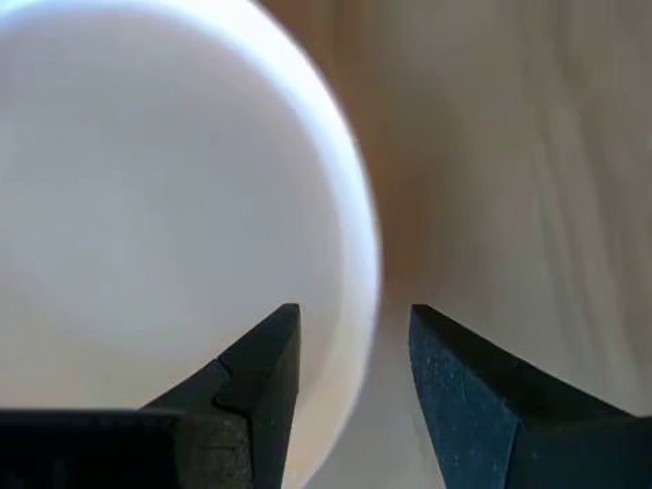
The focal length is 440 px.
Input: Could you estimate how far point (337,160) is from the camera (mm)? Number only.
Output: 129
Input: For the log: distance between point (533,37) and point (595,292) (mm)? Number only.
Output: 74
Input: From where the camera stands, is point (510,465) or point (533,37) closer?
Output: point (510,465)
